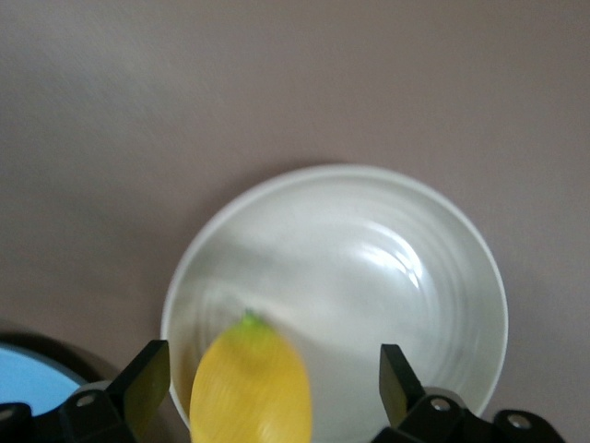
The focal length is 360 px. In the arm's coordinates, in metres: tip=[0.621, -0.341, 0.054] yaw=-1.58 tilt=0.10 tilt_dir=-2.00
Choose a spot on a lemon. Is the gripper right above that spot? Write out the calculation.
Lemon: at (252, 387)
Where the gripper would land: (273, 318)
Error right in the image ≈ -0.011 m
Error up in the image ≈ -0.015 m
Image right, in the arm's axes = (cos(yaw), sin(yaw)) = (cos(-1.58), sin(-1.58)) = (-0.009, -1.000)
Image up, in the arm's axes = (-sin(yaw), cos(yaw)) = (1.000, -0.009)
Move = error right · image right + error up · image up = -0.011 · (-0.009, -1.000) + (-0.015) · (1.000, -0.009) = (-0.015, 0.011) m
Goal = tip + move = (0.621, -0.341) + (-0.015, 0.011) = (0.606, -0.330) m
Distance to move = √((-0.015)² + 0.011²) = 0.019 m
Lined up (within 0.02 m)? 0.019 < 0.02, so yes
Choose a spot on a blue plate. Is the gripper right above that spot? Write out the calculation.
Blue plate: at (29, 378)
Where the gripper would land: (273, 318)
Error right in the image ≈ -0.142 m
Error up in the image ≈ -0.029 m
Image right, in the arm's axes = (cos(yaw), sin(yaw)) = (cos(-1.58), sin(-1.58)) = (-0.009, -1.000)
Image up, in the arm's axes = (-sin(yaw), cos(yaw)) = (1.000, -0.009)
Move = error right · image right + error up · image up = -0.142 · (-0.009, -1.000) + (-0.029) · (1.000, -0.009) = (-0.028, 0.142) m
Goal = tip + move = (0.621, -0.341) + (-0.028, 0.142) = (0.593, -0.199) m
Distance to move = √((-0.028)² + 0.142²) = 0.145 m
Lined up (within 0.02 m)? 0.145 ≥ 0.02, so no
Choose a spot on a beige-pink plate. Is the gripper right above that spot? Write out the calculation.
Beige-pink plate: at (369, 258)
Where the gripper would land: (273, 318)
Error right in the image ≈ 0.059 m
Error up in the image ≈ 0.036 m
Image right, in the arm's axes = (cos(yaw), sin(yaw)) = (cos(-1.58), sin(-1.58)) = (-0.009, -1.000)
Image up, in the arm's axes = (-sin(yaw), cos(yaw)) = (1.000, -0.009)
Move = error right · image right + error up · image up = 0.059 · (-0.009, -1.000) + 0.036 · (1.000, -0.009) = (0.035, -0.059) m
Goal = tip + move = (0.621, -0.341) + (0.035, -0.059) = (0.656, -0.400) m
Distance to move = √(0.035² + (-0.059)²) = 0.069 m
Lined up (within 0.02 m)? 0.069 ≥ 0.02, so no
